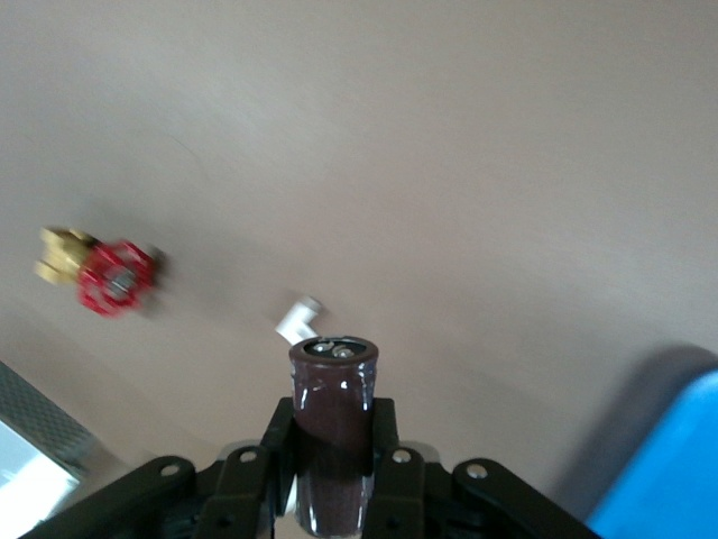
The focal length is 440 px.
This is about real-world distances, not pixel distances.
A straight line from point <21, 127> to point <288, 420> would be thirty-one centimetres long.
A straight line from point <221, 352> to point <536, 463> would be twenty-four centimetres long.
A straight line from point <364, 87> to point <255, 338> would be nineteen centimetres long.
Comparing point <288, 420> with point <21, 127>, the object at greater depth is point <21, 127>.
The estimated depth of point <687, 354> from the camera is twenty-nine centimetres.
